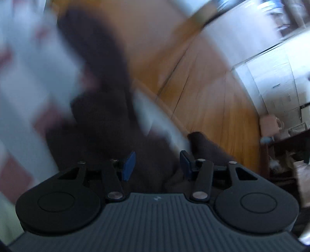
lens-to-spot at (110,178) distance = 7.8 cm.
lens-to-spot at (127,20) distance = 44.8 cm.
lens-to-spot at (125,37) distance = 41.4 cm.
lens-to-spot at (169,239) distance = 3.8 cm.
